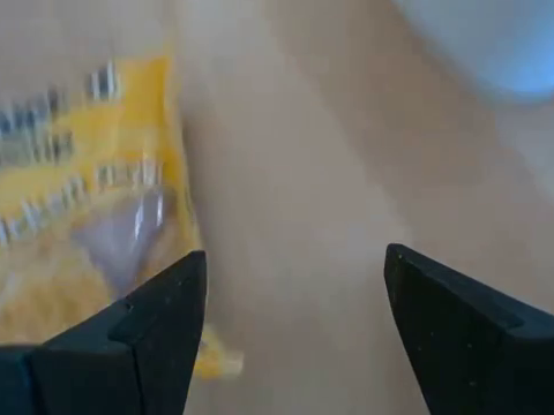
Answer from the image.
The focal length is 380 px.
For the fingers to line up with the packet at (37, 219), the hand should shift 3.9 in to the left.
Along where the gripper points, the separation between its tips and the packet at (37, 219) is 1.8 in.
